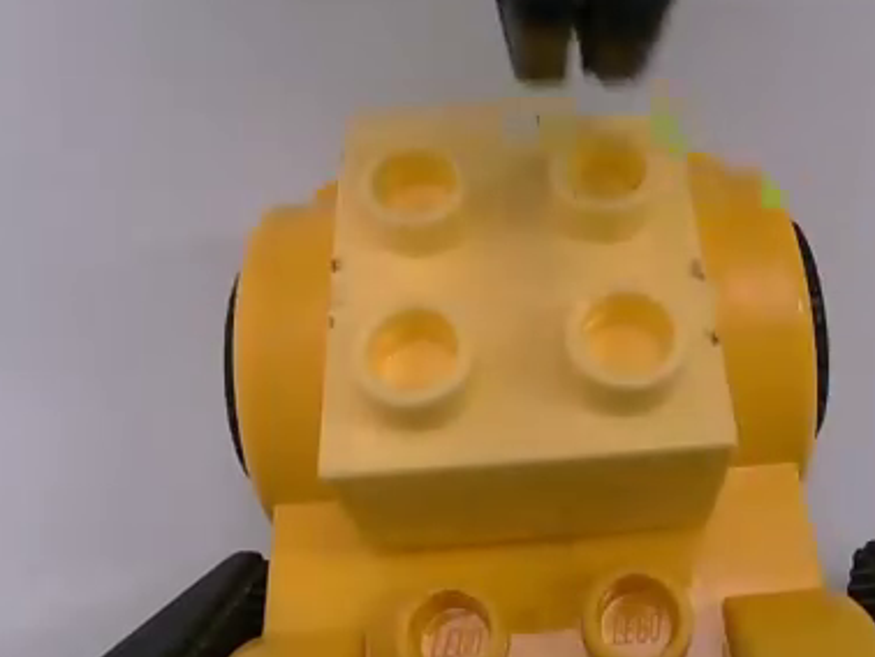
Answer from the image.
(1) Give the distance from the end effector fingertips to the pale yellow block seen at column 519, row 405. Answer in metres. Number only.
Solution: 0.035
